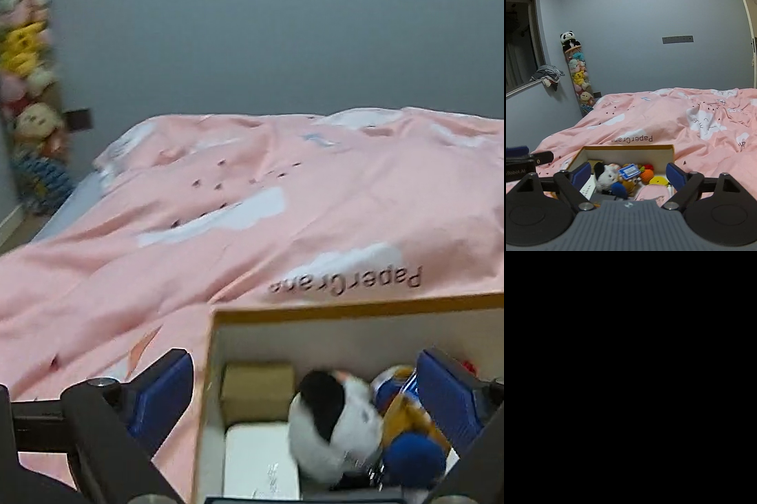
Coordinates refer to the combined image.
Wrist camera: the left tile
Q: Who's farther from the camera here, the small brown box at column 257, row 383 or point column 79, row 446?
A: The small brown box at column 257, row 383 is the farther one.
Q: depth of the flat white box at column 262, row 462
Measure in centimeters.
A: About 38.0 centimeters.
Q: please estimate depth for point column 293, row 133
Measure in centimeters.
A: Looks like 98.5 centimeters.
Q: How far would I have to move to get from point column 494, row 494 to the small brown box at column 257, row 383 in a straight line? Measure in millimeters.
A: Around 363 millimeters, point to point.
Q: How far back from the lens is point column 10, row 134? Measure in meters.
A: 1.953 meters.
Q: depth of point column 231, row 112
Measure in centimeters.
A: I'd say 200.8 centimeters.
